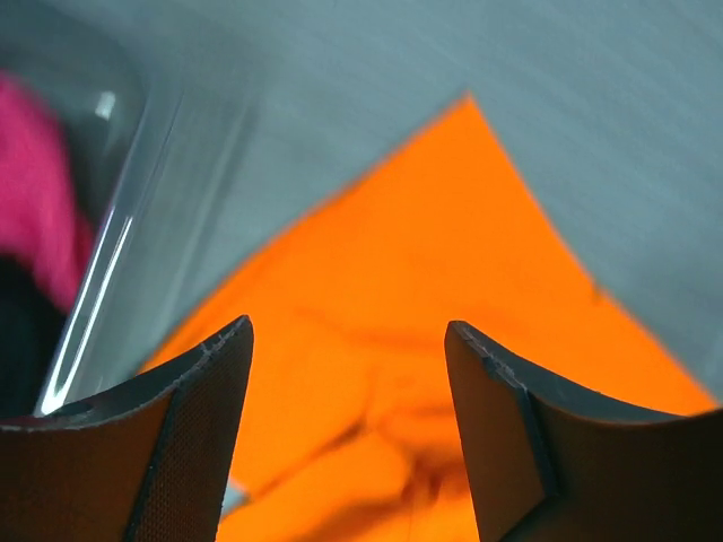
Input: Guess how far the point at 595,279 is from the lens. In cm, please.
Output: 36.0 cm
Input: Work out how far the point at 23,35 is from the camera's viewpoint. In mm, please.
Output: 240 mm
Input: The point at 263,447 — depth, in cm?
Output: 31.8 cm
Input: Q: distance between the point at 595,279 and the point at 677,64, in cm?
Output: 18.1 cm
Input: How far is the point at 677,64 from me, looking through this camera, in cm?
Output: 34.8 cm
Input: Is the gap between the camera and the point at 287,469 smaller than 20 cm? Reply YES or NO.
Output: NO
